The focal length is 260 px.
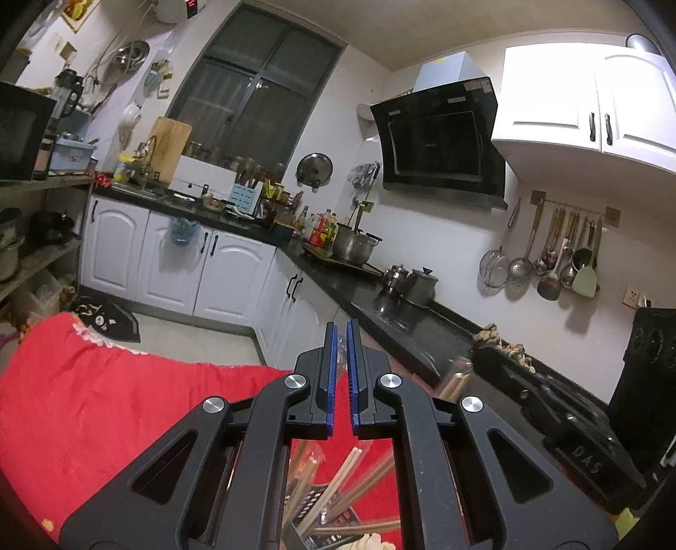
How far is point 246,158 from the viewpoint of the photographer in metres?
1.895

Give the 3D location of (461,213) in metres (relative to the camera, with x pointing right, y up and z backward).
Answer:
(0.626, 0.281, -1.195)

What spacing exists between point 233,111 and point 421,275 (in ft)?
6.362

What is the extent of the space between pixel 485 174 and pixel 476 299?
558mm

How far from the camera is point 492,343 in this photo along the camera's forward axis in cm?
75.5

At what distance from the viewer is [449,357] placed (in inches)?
24.60

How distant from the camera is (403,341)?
0.632 m

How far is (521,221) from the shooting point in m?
0.901

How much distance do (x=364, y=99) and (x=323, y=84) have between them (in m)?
0.416

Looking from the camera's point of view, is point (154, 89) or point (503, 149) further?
point (154, 89)

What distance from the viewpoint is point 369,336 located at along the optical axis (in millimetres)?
732

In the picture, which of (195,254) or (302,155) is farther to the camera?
(302,155)

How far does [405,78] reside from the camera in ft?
6.137

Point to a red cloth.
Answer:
[85, 415]

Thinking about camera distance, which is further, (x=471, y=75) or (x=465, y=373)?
(x=471, y=75)

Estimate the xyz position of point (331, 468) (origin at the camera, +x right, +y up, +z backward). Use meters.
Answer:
(-0.011, -0.333, -0.344)

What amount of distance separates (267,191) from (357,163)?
82.8 cm

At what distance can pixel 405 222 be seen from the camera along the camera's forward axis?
5.019 ft
